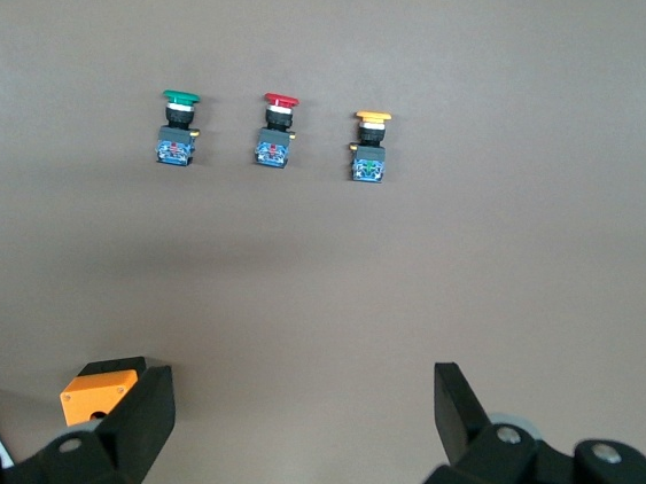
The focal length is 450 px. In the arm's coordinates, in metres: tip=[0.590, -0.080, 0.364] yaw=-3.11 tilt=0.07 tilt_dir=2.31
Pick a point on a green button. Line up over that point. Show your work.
Green button: pixel (177, 127)
Spot straight below the gripper: (306, 208)
Offset right in the picture ≈ -0.136 m
Offset up in the picture ≈ 0.095 m
Picture right, in the arm's axes = (cos(yaw), sin(yaw)) = (cos(-3.11), sin(-3.11)) = (-1.000, -0.032)
Picture up, in the arm's axes = (-sin(yaw), cos(yaw)) = (0.032, -1.000)
Move = offset right × picture right + offset up × picture up = -0.136 × (-1.000, -0.032) + 0.095 × (0.032, -1.000) = (0.139, -0.091) m
Goal = tip + move = (0.590, -0.080) + (0.139, -0.091) = (0.729, -0.171) m
Length of the move = √(0.139² + (-0.091)²) = 0.166 m
Lined up already (within 0.02 m)? 0.166 ≥ 0.02, so no
